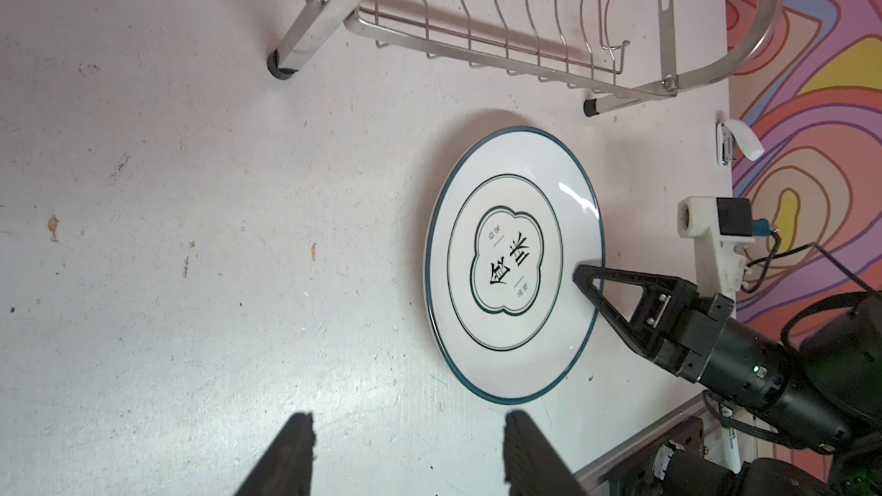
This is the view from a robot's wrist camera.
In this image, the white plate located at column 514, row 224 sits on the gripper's right.
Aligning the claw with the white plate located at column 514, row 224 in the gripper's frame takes 3.7 inches to the right and 3.4 inches down.
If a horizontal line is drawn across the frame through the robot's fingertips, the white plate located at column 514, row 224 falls above it.
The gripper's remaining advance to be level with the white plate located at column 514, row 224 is 9.7 inches.
